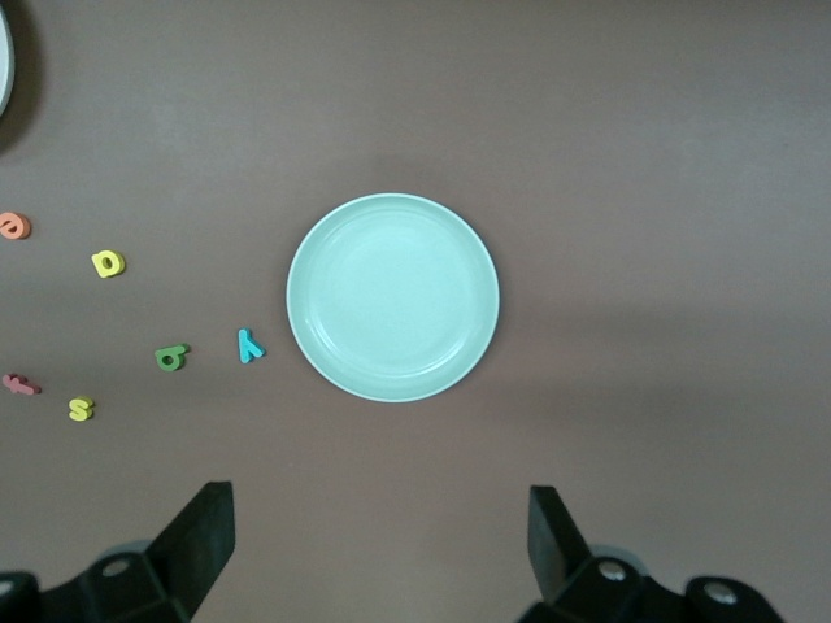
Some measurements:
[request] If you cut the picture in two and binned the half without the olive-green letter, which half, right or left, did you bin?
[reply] right
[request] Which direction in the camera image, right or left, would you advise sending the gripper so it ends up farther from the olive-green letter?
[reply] right
